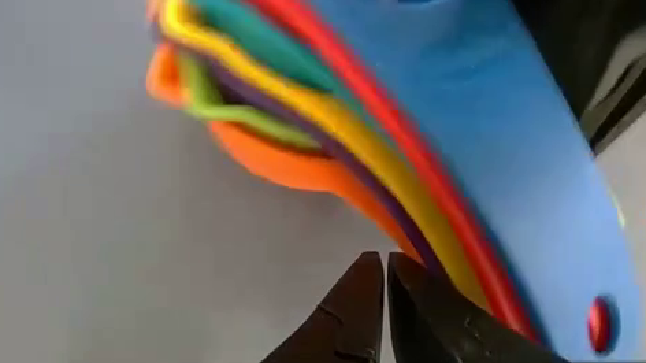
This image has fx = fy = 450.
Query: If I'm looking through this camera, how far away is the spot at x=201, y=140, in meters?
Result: 0.161 m
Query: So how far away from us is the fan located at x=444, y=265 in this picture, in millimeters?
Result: 91 mm
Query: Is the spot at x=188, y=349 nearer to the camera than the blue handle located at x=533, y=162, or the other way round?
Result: the blue handle located at x=533, y=162
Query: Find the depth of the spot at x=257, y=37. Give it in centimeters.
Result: 9.0 cm
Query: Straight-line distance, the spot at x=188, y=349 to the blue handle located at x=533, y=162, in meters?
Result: 0.115 m
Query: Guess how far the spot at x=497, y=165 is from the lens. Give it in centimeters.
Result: 8.5 cm
